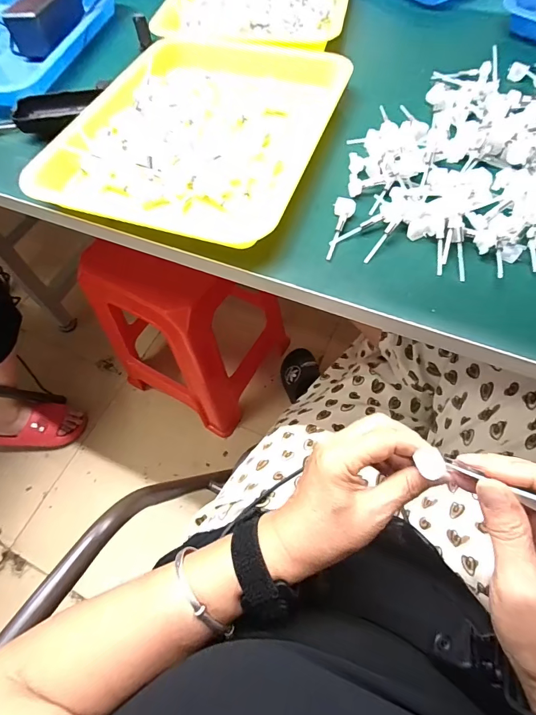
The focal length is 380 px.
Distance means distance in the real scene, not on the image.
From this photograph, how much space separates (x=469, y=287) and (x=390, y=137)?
19.6 centimetres

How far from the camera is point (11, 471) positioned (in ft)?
3.34

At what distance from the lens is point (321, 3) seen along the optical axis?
1.814 feet

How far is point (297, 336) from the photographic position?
1149mm

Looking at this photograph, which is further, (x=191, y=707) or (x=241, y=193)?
(x=241, y=193)

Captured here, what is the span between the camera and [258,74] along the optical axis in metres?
0.47

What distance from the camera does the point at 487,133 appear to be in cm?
38.1

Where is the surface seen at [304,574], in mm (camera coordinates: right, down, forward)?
(25, 146, 257)

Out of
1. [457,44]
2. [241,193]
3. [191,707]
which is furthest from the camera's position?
[457,44]

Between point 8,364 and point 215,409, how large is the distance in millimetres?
489

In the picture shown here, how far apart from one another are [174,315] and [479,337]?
48.7 centimetres

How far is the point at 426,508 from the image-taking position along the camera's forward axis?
1.393ft

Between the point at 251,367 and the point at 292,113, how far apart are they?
2.005 feet

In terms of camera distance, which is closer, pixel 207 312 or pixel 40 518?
pixel 207 312

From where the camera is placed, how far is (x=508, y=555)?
0.21 meters

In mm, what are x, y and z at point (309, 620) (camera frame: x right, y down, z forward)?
(32, 205, 297)

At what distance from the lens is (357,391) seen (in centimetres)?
51.2

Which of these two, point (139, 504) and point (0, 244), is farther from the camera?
point (0, 244)

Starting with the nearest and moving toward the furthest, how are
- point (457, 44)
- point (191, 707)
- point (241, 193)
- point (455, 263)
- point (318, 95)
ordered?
point (191, 707) < point (455, 263) < point (241, 193) < point (318, 95) < point (457, 44)

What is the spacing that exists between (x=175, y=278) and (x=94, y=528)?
402mm

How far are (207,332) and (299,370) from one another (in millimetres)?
348

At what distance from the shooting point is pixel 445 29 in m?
0.54

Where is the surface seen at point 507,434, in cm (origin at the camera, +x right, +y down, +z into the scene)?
(24.1, 7.7, 38.3)
